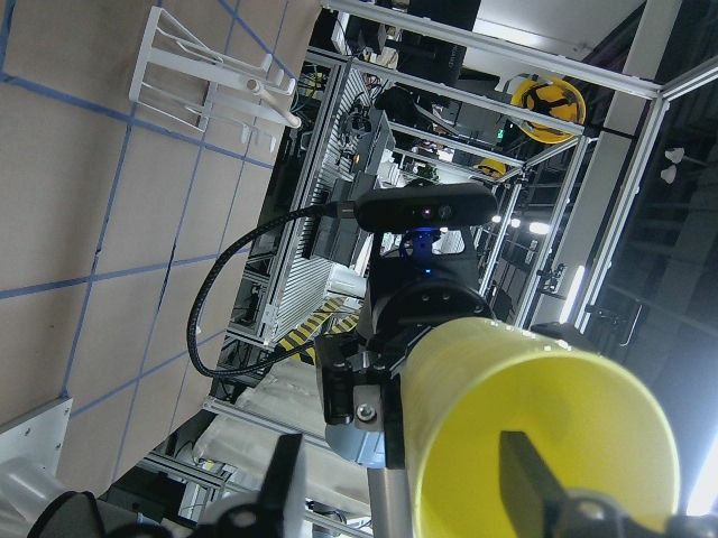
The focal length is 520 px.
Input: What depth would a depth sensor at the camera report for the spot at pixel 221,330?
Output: roughly 145.7 cm
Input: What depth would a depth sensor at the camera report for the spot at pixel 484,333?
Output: roughly 19.7 cm
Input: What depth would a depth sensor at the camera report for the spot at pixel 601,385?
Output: roughly 17.0 cm
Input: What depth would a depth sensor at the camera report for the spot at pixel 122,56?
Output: roughly 67.5 cm
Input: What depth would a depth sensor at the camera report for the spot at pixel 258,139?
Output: roughly 126.3 cm
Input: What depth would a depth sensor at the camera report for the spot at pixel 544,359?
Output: roughly 18.6 cm
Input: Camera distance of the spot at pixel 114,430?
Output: roughly 101.2 cm
